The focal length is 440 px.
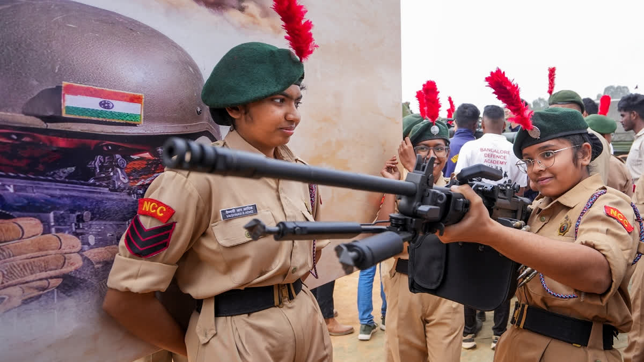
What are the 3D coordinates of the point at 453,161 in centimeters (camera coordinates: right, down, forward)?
(148, -22, 492)

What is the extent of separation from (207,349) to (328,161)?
1.34 meters

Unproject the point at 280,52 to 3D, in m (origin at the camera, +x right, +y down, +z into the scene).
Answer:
(-0.16, -0.51, 1.74)

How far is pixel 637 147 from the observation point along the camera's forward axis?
16.1ft

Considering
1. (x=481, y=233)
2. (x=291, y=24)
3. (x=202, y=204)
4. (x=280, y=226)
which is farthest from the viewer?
(x=291, y=24)

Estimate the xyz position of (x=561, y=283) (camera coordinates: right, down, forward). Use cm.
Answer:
(85, 36, 155)

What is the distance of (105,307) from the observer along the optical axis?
1542 millimetres

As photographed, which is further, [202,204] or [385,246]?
[202,204]

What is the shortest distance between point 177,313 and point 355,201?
4.55 feet

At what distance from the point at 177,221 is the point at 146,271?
19 centimetres

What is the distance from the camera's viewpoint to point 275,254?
5.28 ft

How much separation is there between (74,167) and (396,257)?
192cm

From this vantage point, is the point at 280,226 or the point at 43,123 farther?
the point at 43,123

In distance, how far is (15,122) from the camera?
1.34 metres

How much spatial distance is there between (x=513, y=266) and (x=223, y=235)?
41.7 inches

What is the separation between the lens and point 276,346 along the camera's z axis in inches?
63.4

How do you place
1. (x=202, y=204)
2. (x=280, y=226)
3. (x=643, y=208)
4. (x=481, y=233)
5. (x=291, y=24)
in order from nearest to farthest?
(x=280, y=226)
(x=481, y=233)
(x=202, y=204)
(x=291, y=24)
(x=643, y=208)

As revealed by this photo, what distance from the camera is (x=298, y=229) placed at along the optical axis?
869 mm

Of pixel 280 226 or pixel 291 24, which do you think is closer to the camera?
pixel 280 226

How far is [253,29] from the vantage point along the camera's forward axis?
2.14m

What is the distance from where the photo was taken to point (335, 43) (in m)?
2.63

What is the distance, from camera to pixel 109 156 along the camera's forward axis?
1.58 m

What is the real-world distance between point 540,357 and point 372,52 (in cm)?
203
